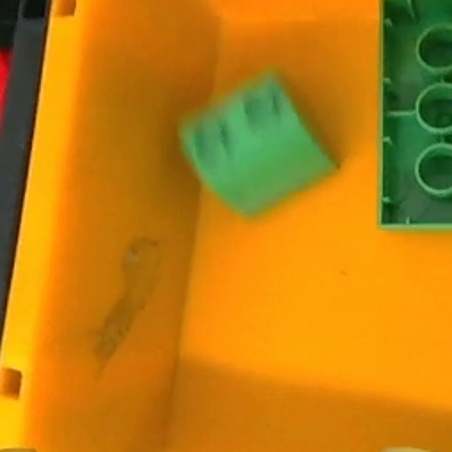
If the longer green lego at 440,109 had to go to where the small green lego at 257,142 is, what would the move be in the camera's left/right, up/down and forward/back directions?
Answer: 4.7 cm to the left; 0.8 cm down; 0.9 cm forward.
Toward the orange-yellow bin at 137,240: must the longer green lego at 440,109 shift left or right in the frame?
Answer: Left.
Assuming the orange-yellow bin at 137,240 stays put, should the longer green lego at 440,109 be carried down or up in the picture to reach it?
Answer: Down.
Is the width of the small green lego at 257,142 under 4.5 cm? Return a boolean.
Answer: True
